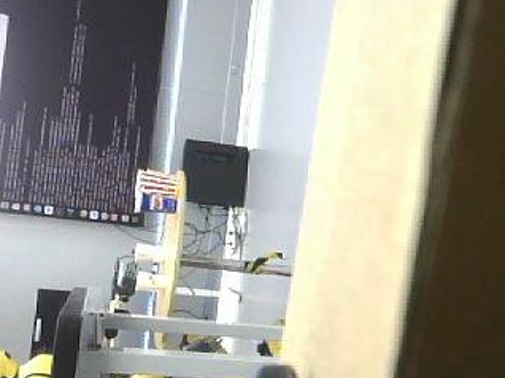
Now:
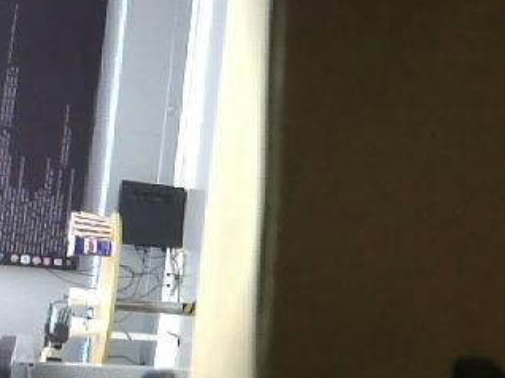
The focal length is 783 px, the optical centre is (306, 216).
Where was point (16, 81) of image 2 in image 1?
[84, 39]
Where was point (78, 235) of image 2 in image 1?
[145, 192]
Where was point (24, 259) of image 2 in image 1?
[93, 215]
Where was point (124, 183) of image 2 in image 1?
[189, 142]
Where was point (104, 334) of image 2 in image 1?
[169, 289]
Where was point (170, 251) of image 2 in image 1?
[233, 210]
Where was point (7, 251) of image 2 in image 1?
[76, 207]
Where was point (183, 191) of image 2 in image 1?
[246, 151]
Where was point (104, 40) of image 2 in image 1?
out of view
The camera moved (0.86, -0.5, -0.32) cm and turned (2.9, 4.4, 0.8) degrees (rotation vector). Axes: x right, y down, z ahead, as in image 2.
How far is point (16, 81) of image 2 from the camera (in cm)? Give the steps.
In image 1: (84, 39)
Lens distortion: small
Corrected for the turn = (84, 39) rotated by (-2.9, -4.4, -0.8) degrees = (18, 80)
Shift in x = 18 - 16 = 2 px, too small to triangulate
Depth by eye ≈ 539.7 cm
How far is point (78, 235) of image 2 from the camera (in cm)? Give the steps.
In image 1: (145, 192)
Lens distortion: small
Corrected for the turn = (145, 192) rotated by (-2.9, -4.4, -0.8) degrees = (81, 234)
Shift in x = 81 - 78 = 3 px, too small to triangulate
Depth by eye ≈ 465.8 cm
